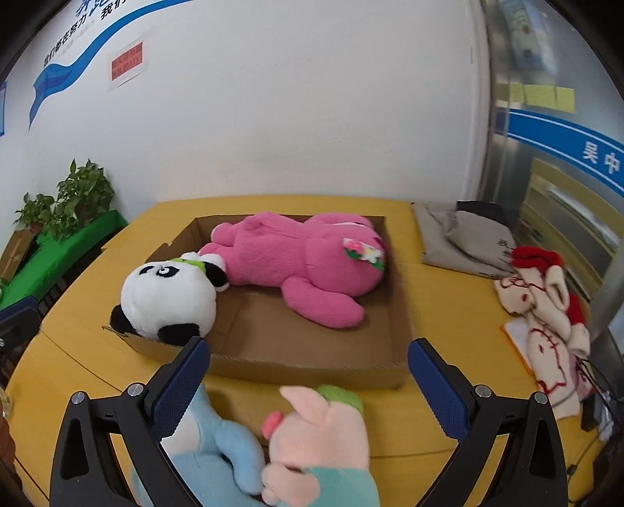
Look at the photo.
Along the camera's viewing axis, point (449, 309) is 14.9in out.
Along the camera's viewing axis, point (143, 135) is 28.6in out.
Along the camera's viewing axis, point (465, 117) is 22.4in out.
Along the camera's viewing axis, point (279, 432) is 6.9in out.
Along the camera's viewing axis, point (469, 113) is 21.8in out.
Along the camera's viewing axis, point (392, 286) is 14.4in out.
